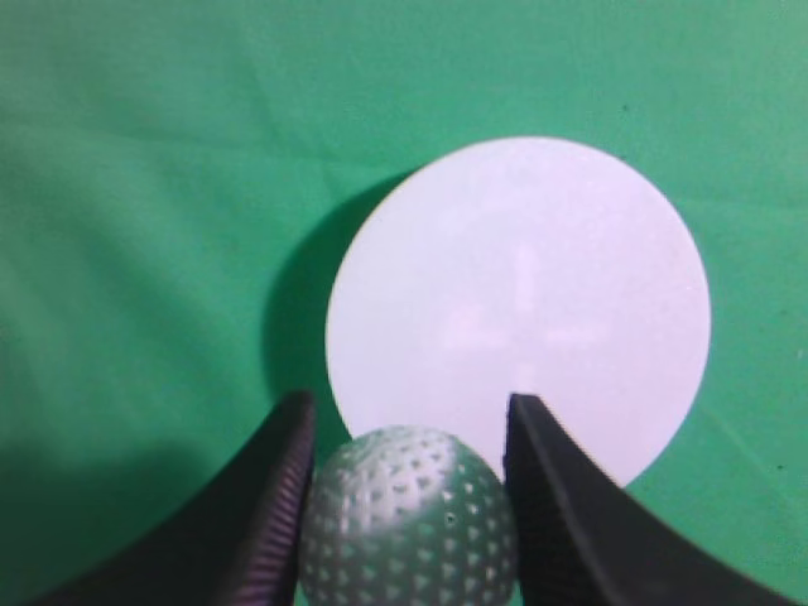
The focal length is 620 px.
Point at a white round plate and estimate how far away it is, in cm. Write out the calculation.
Pixel: (525, 265)
Edges: (346, 255), (706, 357)
Size in pixels = sqrt((706 - 346)^2 + (357 - 255)^2) = 374 px
Real size: about 12.5 cm
Depth = focal length * real size / size in pixels = 620 * 12.5 / 374 = 20.7 cm
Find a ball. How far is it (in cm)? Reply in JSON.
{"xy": [408, 516], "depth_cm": 10.1}
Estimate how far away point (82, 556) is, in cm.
22.1
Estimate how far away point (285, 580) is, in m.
0.088
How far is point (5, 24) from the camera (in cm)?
21.7
